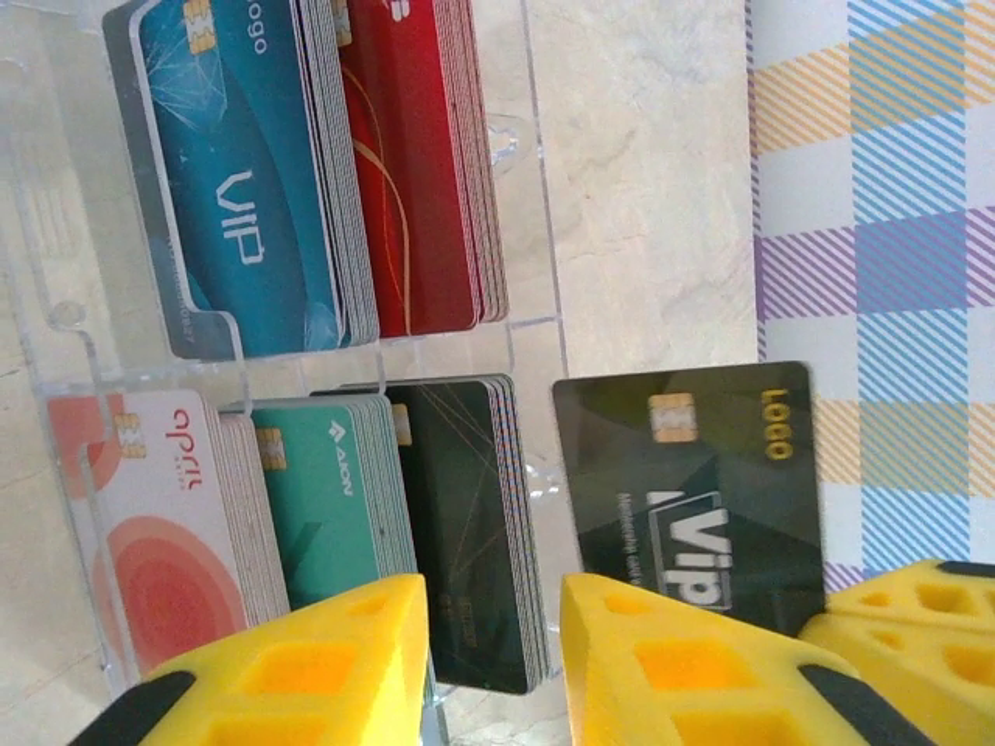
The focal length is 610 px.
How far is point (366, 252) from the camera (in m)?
0.147
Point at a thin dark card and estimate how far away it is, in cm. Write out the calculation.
Pixel: (689, 465)
Edge pixels: (574, 514), (817, 495)
Size in the image = √((817 − 574)² + (514 − 495)²) = 244 px
Actual size ≈ 5.3 cm
Distance = focal length × actual size / size in the image = 610 × 5.3 / 244 = 13.2 cm
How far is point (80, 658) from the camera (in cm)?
16.7
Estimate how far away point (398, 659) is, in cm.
6.9
